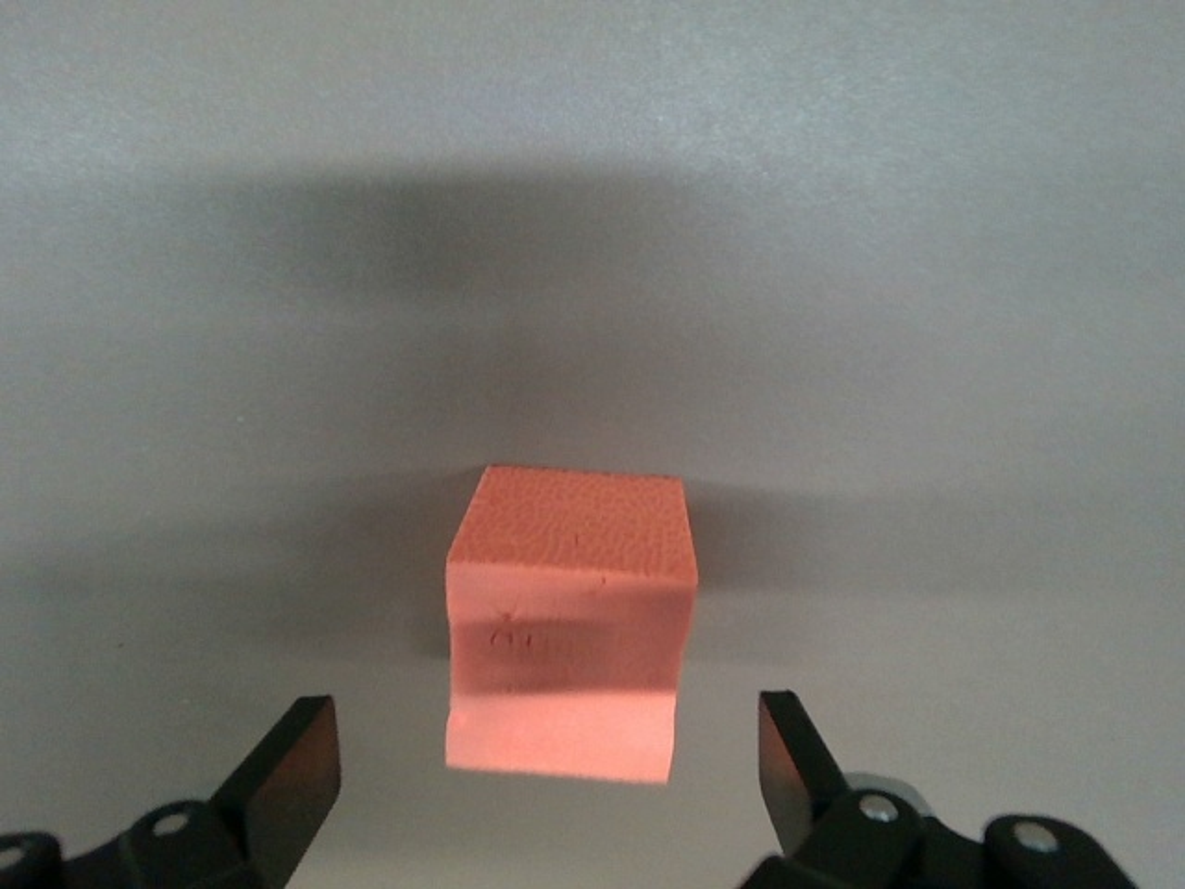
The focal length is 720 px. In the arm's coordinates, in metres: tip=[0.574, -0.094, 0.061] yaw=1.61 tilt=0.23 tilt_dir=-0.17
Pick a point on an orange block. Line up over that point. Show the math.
Orange block: pixel (569, 575)
Spot straight below the gripper: (555, 670)
Error right in the image ~ 0.004 m
Error up in the image ~ 0.027 m
Image right, in the arm's axes = (cos(yaw), sin(yaw)) = (cos(1.61), sin(1.61)) = (-0.039, 0.999)
Image up, in the arm's axes = (-sin(yaw), cos(yaw)) = (-0.999, -0.039)
Move = error right * image right + error up * image up = 0.004 * (-0.039, 0.999) + 0.027 * (-0.999, -0.039) = (-0.027, 0.003) m
Goal = tip + move = (0.574, -0.094) + (-0.027, 0.003) = (0.547, -0.091) m
Distance to move = sqrt((-0.027)**2 + 0.003**2) = 0.027 m
Lined up before moving (within 0.02 m)? 0.027 >= 0.02, so no
